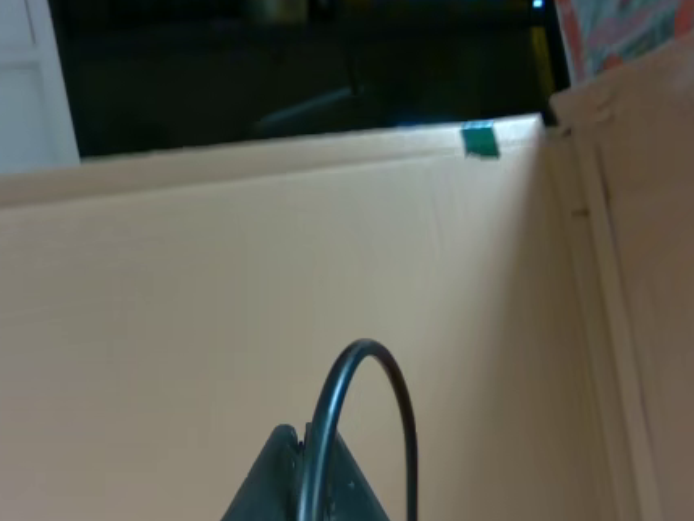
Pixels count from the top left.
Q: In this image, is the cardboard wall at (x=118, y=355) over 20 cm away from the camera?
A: yes
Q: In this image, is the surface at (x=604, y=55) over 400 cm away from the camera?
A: no
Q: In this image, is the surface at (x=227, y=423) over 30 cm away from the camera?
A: yes
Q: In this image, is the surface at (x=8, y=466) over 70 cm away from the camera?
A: no
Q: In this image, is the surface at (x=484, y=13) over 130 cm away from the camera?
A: yes
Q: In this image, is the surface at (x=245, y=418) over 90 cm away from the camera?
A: no
